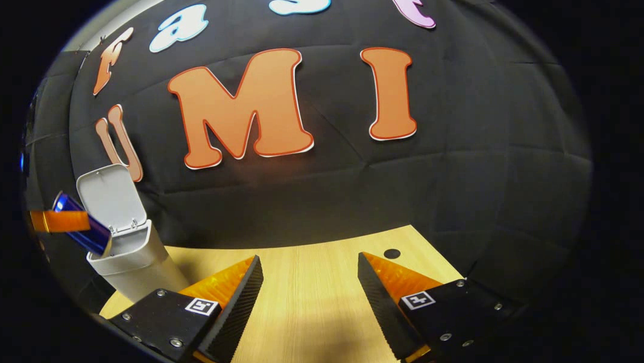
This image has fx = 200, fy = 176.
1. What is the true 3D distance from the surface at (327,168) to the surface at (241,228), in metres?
0.367 metres or so.
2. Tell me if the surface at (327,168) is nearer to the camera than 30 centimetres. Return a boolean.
false
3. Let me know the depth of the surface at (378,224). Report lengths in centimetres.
I'd estimate 70.2 centimetres.
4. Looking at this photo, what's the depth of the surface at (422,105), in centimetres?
Close to 53.5 centimetres.
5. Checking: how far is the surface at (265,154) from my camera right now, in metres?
I'd estimate 0.519 metres.
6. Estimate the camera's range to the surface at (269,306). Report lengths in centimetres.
Around 42.4 centimetres.
